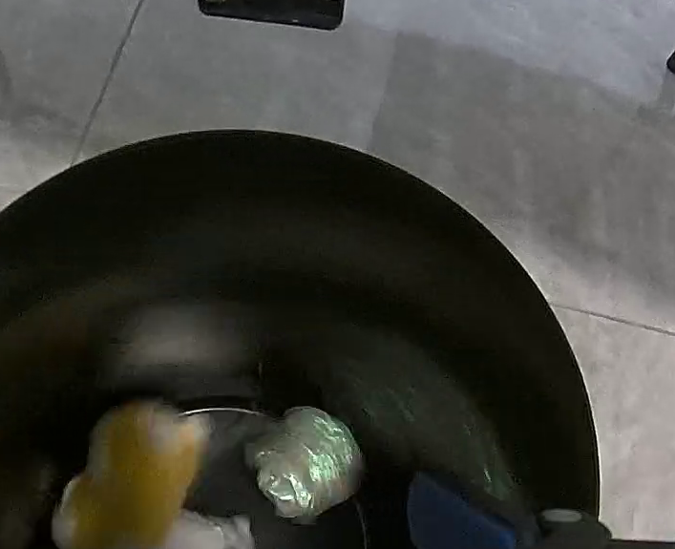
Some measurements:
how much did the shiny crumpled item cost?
Can't tell from a photo.
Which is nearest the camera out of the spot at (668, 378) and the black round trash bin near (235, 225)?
The black round trash bin near (235, 225)
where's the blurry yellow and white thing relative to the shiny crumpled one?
It's next to the shiny crumpled one, on its left.
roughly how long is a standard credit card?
A standard credit card is about 8.6 cm long.
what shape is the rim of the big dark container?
Its rim is curved and looks round.
